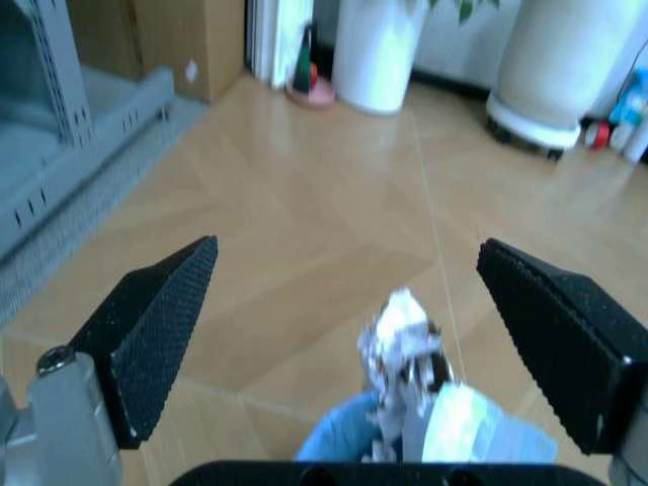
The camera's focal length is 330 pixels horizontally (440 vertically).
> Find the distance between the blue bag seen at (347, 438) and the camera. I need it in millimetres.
About 290 millimetres.
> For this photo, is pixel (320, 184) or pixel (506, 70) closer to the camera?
Pixel (320, 184).
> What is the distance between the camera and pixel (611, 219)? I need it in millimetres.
About 1181 millimetres.
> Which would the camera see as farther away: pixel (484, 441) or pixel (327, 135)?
Pixel (327, 135).
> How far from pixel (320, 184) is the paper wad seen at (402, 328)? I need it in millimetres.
About 733 millimetres.
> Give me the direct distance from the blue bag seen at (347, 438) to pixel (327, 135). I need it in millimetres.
About 1021 millimetres.
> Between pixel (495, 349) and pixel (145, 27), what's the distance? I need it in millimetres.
About 1273 millimetres.
